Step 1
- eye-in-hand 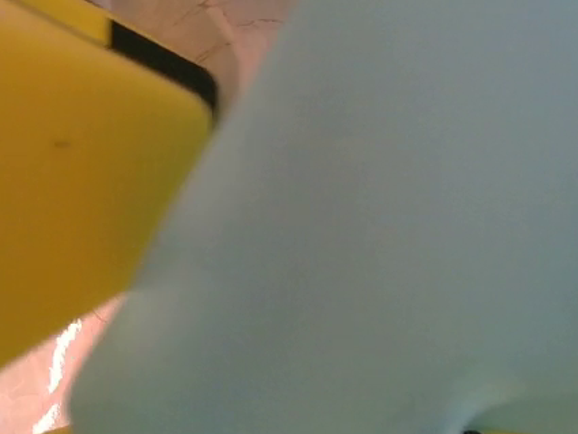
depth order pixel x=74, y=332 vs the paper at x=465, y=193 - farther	pixel x=74, y=332
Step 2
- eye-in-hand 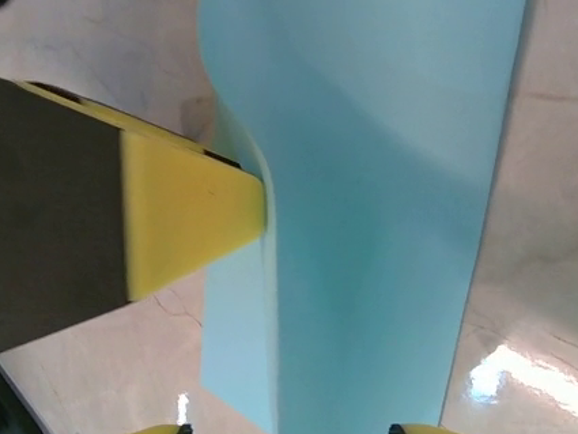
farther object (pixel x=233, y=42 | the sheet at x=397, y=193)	pixel x=233, y=42
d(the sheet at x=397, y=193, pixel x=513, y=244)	30 mm
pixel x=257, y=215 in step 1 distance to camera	94 mm
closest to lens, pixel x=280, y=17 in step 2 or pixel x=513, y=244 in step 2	pixel x=513, y=244 in step 2
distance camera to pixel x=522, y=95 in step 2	110 mm
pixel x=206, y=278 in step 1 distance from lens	104 mm
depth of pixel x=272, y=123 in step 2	159 mm
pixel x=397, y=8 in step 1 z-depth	74 mm
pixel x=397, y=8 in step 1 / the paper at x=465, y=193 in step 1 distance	27 mm
